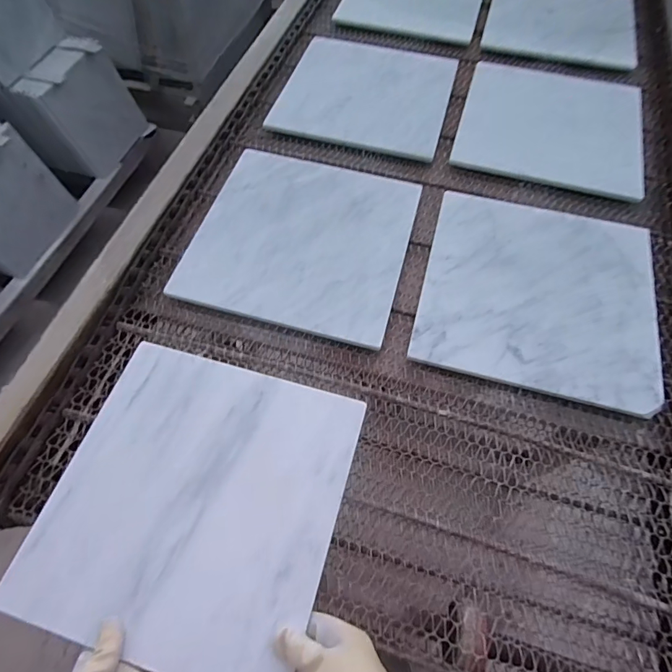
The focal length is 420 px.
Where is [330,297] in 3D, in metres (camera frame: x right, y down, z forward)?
(-0.008, -0.051, 0.563)

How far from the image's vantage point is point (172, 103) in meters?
1.63

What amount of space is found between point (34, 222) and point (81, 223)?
17.5 cm

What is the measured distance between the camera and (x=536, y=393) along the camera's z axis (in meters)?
0.52

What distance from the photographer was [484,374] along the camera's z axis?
20.36 inches

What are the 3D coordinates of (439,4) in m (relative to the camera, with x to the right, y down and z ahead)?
(0.230, -0.740, 0.941)

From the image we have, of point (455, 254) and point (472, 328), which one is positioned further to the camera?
point (455, 254)

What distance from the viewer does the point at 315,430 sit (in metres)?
0.49

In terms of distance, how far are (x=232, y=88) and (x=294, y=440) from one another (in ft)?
2.23

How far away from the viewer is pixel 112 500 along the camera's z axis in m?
0.45

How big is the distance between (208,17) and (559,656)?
79.25 inches

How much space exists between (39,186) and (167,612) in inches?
52.50

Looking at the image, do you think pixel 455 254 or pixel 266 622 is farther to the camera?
pixel 455 254

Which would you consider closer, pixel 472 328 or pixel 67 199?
pixel 472 328

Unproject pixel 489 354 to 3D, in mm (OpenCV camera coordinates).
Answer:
(192, 24, 525)

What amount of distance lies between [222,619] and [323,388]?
25.4cm

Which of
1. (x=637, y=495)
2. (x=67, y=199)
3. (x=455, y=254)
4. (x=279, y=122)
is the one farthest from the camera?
(x=67, y=199)

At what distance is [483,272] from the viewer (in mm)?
590

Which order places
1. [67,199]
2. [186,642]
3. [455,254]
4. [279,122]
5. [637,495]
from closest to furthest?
[186,642], [637,495], [455,254], [279,122], [67,199]

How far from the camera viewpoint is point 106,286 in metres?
0.58

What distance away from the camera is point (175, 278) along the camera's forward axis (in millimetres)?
579

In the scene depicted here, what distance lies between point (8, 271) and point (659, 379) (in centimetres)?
155.5

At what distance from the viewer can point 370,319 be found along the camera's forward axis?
552 mm
